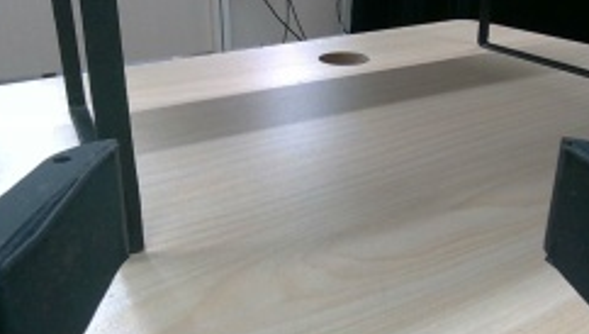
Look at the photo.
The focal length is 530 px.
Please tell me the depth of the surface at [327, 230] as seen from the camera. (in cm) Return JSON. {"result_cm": 18.3}
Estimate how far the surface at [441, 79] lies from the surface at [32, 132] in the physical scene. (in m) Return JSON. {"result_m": 0.242}
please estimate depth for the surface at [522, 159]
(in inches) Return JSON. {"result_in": 9.2}
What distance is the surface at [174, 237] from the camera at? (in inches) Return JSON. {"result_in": 7.0}
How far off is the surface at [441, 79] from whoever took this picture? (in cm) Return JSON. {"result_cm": 34.0}
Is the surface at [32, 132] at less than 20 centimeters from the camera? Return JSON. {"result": false}
